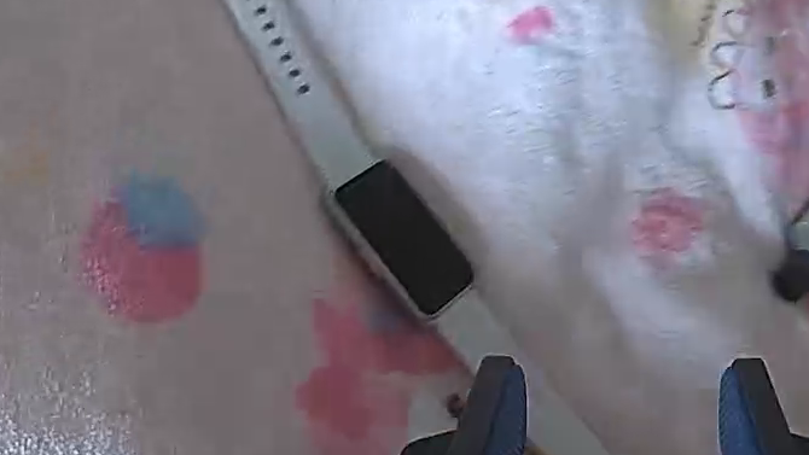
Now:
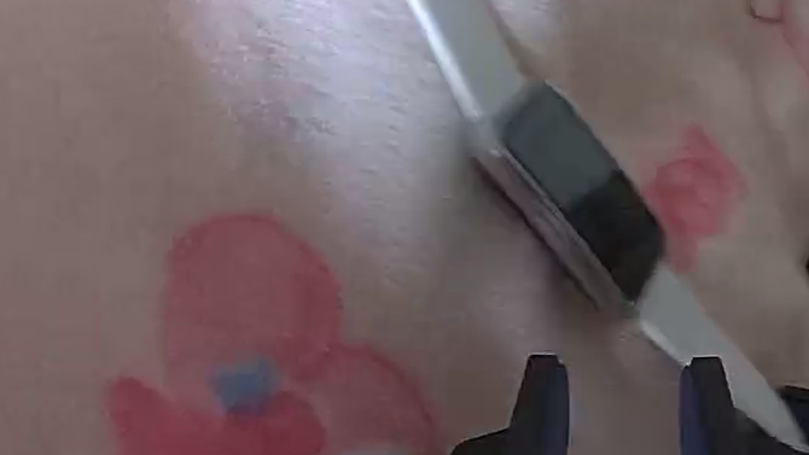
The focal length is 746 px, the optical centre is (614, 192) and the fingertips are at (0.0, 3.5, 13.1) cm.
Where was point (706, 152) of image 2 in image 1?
[681, 199]
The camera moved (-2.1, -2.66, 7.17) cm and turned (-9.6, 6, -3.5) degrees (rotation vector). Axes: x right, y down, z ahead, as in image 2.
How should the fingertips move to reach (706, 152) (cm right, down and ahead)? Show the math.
In image 1: (681, 199)
Lens distortion: small
Corrected for the turn = (681, 199) rotated by (9.6, -6, 3.5) degrees = (606, 75)
Shift in x = 606 - 706 = -100 px
Pixels from centre = 606 - 614 = -8 px
Depth = (focal length * move right - pixels from centre * move ahead) / shift = (746 * (-2.1) - (-8) * 7.17) / (-100) = (-1566.6 - (-57.36)) / (-100) = -1509.24 / (-100) = 15.1 cm
Right of the camera = (x - centre x) * depth / focal length = (706 - 614) * 15.1 / 746 = 1.9 cm
Down from the camera = (y - centre y) * depth / focal length = (152 - 192) * 15.1 / 746 = -0.8 cm
Offset = (right, down, depth) - fingertips = (1.9, -0.8, 15.1) - (0.0, 3.5, 13.1) = (1.9, -4.3, 2.0) cm
Between the fingers? no
